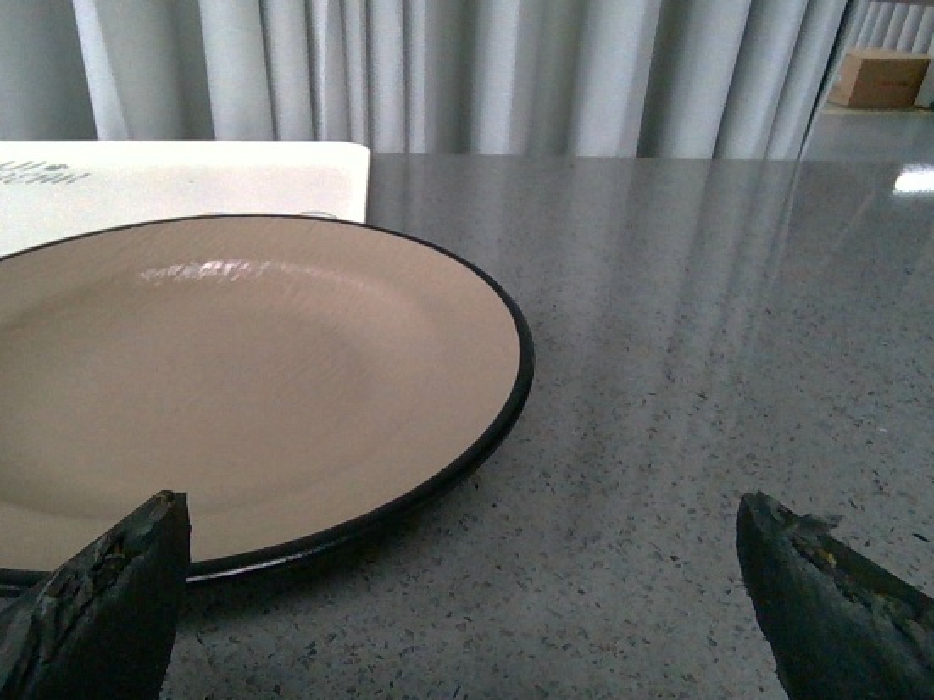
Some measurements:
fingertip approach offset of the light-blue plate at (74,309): Light-blue plate not visible.
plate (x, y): (192,387)
